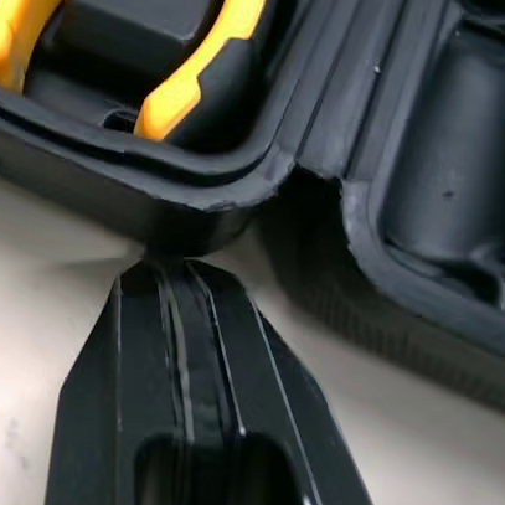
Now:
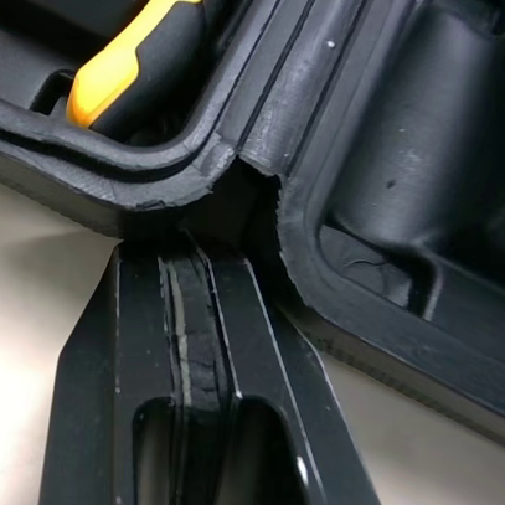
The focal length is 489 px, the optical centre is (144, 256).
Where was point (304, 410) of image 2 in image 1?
on the gripper
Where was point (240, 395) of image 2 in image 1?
on the gripper
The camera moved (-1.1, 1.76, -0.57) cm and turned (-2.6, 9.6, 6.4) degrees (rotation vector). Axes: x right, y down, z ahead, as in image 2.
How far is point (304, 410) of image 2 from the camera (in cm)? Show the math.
In image 1: it moves with the camera, so can't triangulate
Depth by eye ≈ 5.5 cm
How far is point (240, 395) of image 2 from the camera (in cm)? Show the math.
In image 1: it moves with the camera, so can't triangulate
Depth by eye ≈ 5.4 cm
